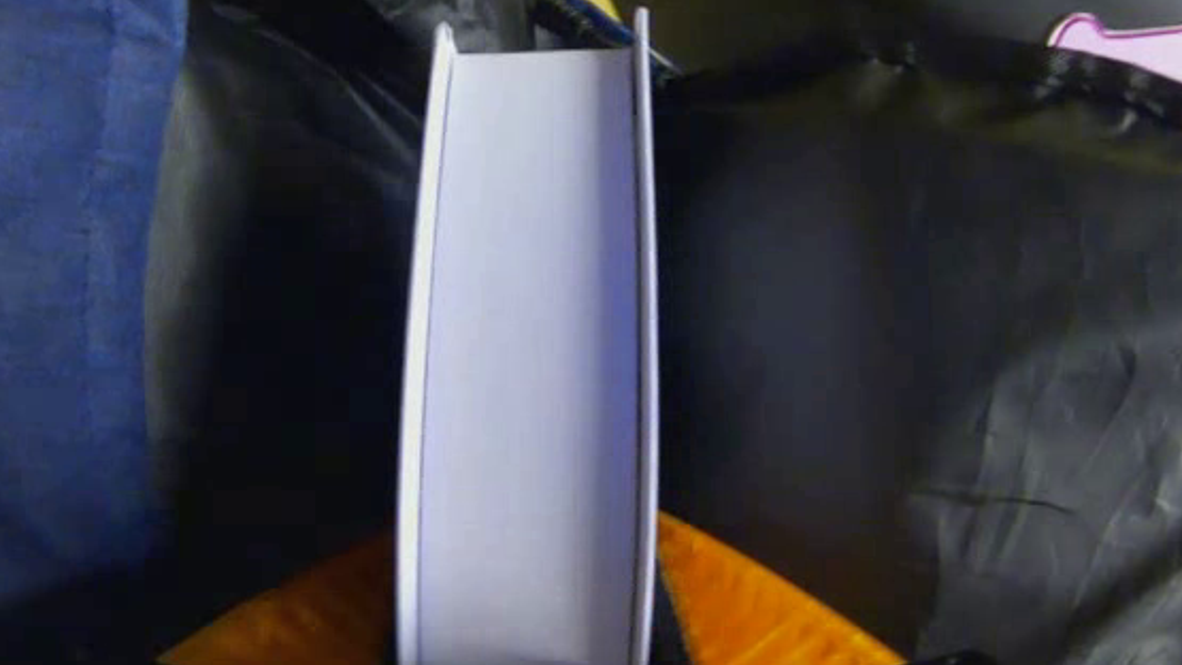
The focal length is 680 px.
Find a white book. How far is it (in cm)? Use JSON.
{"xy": [529, 354], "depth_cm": 10.7}
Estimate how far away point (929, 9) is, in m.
0.436
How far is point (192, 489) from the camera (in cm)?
12.1
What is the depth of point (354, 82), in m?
0.168
